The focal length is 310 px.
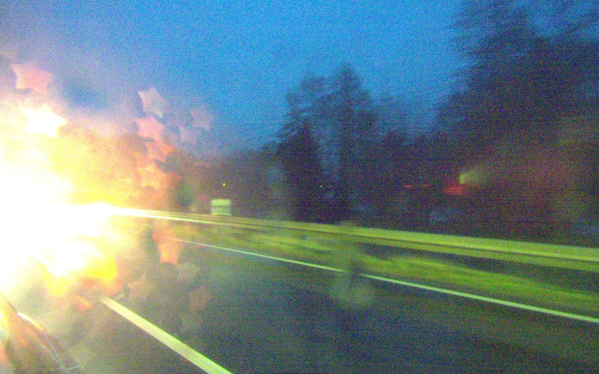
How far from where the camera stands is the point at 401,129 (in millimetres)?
27869

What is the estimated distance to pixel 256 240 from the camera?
42712mm

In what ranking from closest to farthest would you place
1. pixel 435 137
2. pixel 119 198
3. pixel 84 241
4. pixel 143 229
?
pixel 84 241, pixel 143 229, pixel 435 137, pixel 119 198

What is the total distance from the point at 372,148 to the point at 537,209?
835 inches

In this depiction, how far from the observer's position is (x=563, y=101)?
790 inches

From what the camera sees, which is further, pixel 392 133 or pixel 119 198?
pixel 119 198

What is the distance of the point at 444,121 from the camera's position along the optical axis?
39967 mm

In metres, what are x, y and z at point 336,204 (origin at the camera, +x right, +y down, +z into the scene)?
(6.31, 2.71, 47.08)

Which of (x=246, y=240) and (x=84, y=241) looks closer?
(x=84, y=241)

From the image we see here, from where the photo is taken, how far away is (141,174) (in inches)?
1912

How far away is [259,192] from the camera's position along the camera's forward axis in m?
64.8

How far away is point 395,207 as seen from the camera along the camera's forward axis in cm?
2516

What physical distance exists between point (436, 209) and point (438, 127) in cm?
1235

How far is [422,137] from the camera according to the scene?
33908 mm

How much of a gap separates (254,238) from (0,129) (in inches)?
1548

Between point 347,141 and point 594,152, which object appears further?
point 347,141

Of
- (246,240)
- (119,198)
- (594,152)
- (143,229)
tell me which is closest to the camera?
(143,229)

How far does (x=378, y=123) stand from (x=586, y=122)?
50.1 feet

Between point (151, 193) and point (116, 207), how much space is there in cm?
4733

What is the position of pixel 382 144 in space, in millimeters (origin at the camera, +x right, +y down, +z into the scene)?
(8350, -3846, 29637)

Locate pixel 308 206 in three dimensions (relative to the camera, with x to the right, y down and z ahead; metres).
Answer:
(2.70, 4.21, 64.32)

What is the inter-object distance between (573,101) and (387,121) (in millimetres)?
13364

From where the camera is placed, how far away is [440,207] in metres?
35.7
